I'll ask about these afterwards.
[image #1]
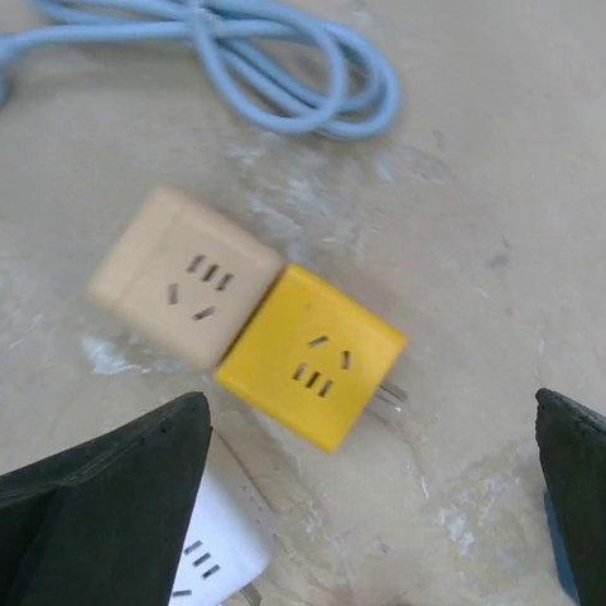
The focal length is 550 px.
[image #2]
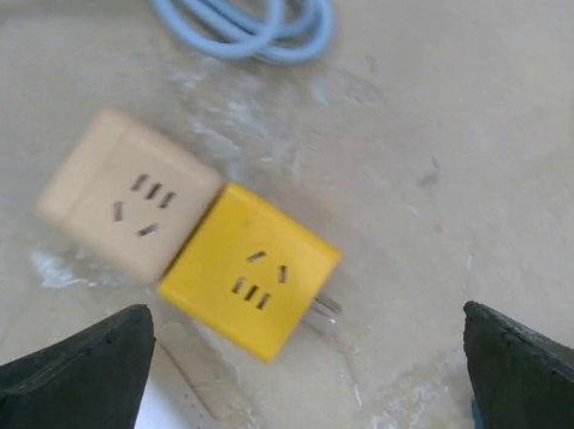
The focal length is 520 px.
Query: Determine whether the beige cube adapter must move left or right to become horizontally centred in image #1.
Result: right
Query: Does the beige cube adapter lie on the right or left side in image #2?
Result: left
